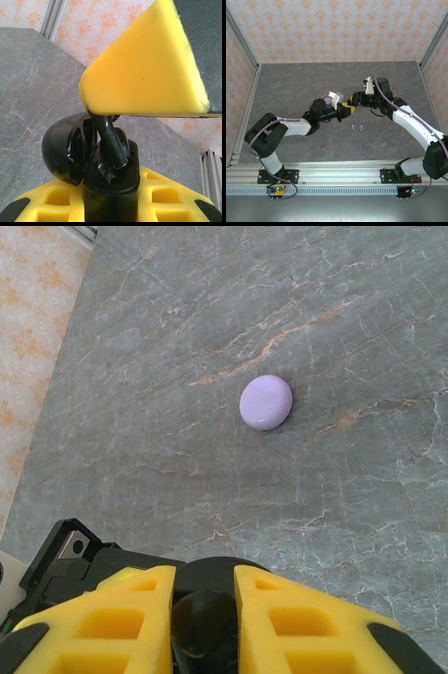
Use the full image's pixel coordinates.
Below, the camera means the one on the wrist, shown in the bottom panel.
- the lavender pebble-shaped case at x=265, y=401 grip opening (millimeters): 47
- the lavender pebble-shaped case at x=265, y=401 distance from viewpoint (millimeters): 318
